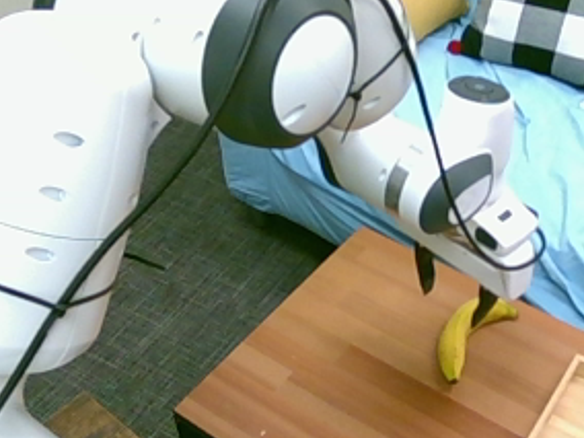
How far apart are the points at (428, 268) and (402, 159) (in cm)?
28.2
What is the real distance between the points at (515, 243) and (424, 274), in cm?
20.3
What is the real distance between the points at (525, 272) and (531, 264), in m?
0.013
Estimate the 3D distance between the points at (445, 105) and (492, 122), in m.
0.053
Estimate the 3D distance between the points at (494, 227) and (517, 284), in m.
0.084
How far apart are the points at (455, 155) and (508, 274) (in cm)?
18.9
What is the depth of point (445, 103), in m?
0.883
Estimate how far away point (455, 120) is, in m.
0.864
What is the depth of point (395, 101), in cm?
66.6
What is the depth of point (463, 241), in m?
1.021
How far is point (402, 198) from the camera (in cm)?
86.5
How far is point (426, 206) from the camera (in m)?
0.850
